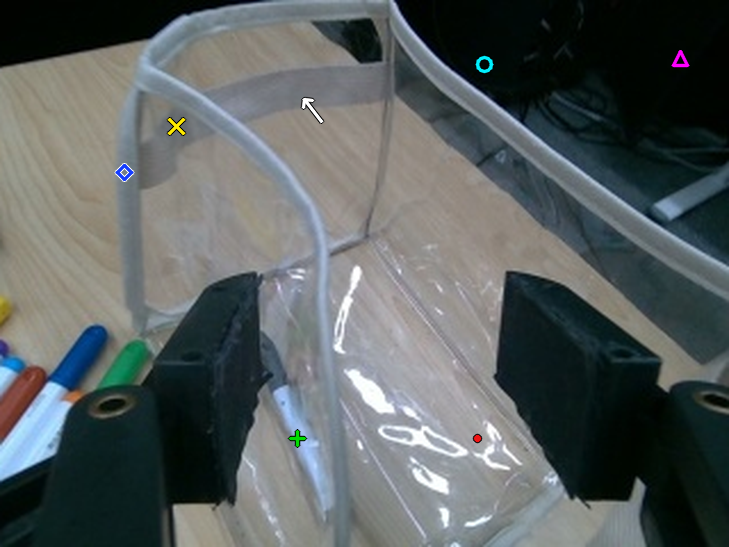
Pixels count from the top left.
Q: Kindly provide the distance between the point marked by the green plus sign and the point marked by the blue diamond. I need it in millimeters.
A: 193
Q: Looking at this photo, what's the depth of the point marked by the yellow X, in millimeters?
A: 222
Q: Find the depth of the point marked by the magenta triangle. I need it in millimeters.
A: 1580
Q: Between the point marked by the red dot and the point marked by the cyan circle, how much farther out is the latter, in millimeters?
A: 1342
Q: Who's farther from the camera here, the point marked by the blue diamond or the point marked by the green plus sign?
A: point marked by the green plus sign
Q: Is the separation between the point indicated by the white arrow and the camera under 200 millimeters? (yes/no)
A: No.
